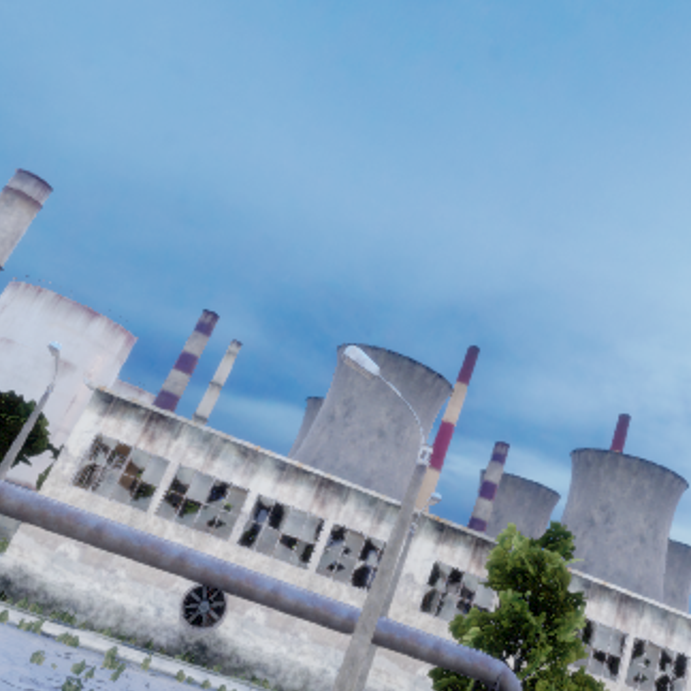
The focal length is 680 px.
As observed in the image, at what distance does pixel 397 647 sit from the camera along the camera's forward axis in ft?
53.6

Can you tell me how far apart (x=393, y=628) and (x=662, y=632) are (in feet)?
91.8

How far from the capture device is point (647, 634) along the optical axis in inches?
1440

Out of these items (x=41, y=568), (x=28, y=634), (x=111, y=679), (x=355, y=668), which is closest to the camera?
(x=355, y=668)

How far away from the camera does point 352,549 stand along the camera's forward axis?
5342 cm

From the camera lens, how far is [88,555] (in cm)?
3402

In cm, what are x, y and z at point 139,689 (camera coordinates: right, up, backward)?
(-692, -1219, -2620)

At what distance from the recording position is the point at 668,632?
3675cm

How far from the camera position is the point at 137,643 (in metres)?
33.4

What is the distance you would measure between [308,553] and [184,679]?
31.0 m

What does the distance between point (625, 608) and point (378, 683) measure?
14.3 meters

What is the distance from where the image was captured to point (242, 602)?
1353 inches

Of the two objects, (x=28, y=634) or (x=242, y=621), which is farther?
(x=242, y=621)

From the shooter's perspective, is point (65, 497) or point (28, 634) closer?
point (28, 634)

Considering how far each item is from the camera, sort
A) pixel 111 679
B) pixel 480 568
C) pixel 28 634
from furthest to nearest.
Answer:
pixel 480 568 → pixel 28 634 → pixel 111 679

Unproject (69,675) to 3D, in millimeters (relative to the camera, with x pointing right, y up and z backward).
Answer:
(-8951, -11116, -25340)

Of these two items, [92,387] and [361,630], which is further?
[92,387]

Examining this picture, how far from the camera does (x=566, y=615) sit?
19.5 m

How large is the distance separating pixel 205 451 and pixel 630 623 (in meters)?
24.9

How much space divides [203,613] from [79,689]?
36.1 ft

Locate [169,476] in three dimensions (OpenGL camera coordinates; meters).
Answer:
(-8.09, -6.35, -35.30)

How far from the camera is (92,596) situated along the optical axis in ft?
110

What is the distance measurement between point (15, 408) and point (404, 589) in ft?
123
